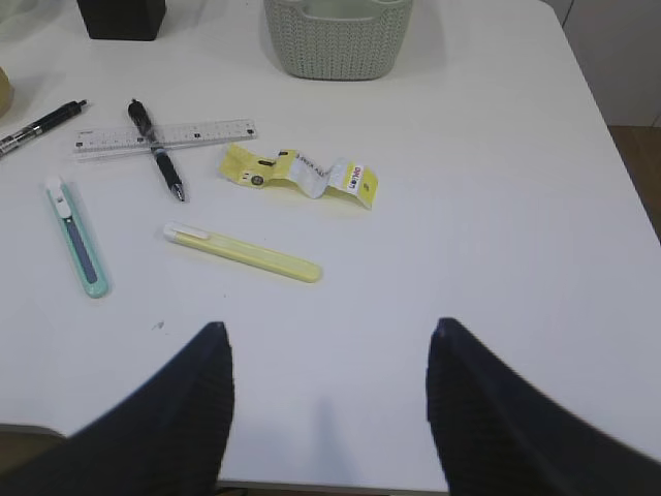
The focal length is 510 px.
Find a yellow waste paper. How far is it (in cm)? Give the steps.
Location: (244, 167)
Endpoints: (223, 159), (377, 187)
Apparent size = √((377 − 223)² + (187 − 159)²) = 157 px
True size ≈ 14.0 cm
Distance from the camera = focal length × true size ÷ apparent size = 510 × 14.0 ÷ 157 = 45.5 cm
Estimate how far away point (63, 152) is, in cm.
46.4
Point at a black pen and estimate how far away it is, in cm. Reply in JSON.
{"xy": [136, 109], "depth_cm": 48.9}
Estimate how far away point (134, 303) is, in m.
0.371
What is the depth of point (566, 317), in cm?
37.6
